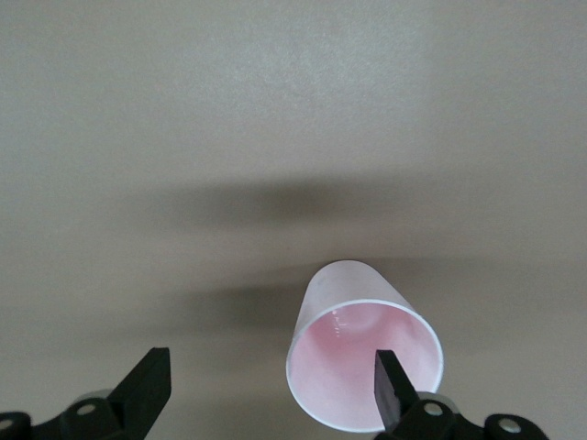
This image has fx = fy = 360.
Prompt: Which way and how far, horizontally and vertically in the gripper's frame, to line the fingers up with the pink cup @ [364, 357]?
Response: Go 5.5cm to the right and 3.2cm down.

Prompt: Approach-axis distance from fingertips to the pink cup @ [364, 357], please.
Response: 6.6cm along the approach axis.

